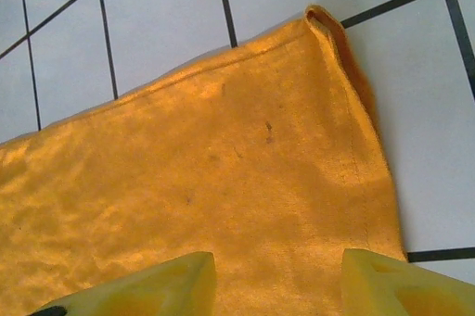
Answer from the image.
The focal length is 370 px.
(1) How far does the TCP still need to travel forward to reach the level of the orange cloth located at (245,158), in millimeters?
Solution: approx. 92 millimeters
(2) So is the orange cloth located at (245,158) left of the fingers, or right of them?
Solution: left
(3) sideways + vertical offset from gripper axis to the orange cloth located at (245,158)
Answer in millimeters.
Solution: 15 millimeters to the left, then 20 millimeters down
